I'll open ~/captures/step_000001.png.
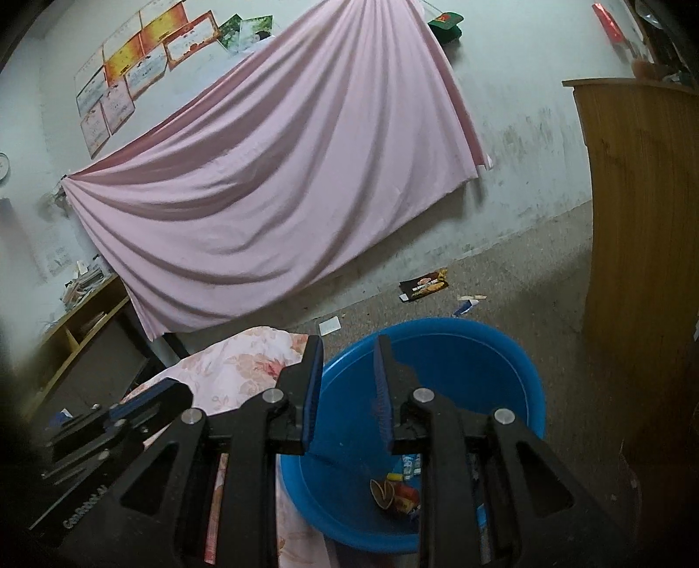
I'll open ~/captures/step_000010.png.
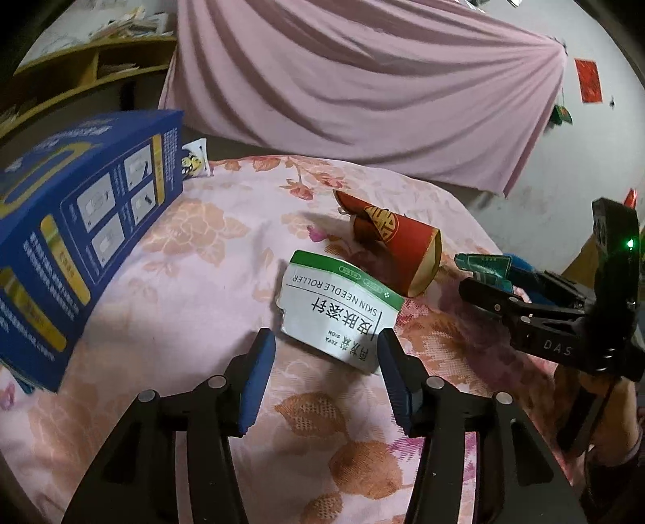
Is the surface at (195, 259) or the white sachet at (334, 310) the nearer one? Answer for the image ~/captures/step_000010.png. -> the white sachet at (334, 310)
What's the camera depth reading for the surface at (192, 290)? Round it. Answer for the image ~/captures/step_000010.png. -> about 13 cm
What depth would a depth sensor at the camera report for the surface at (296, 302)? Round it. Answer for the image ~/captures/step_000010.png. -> about 13 cm
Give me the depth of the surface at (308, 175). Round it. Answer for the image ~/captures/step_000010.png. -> about 28 cm
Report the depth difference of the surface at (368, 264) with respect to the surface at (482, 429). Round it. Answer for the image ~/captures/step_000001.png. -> about 116 cm
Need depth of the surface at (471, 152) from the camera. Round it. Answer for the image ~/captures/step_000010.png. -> about 95 cm
